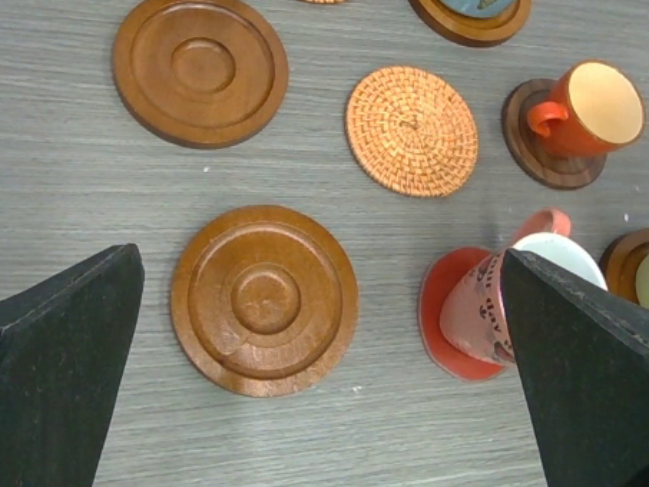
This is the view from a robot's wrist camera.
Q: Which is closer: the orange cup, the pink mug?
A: pink mug
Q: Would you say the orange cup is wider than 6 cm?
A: yes
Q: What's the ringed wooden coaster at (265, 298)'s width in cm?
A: 10.8
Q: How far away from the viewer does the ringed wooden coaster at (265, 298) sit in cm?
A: 35.6
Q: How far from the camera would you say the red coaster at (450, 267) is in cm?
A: 40.2
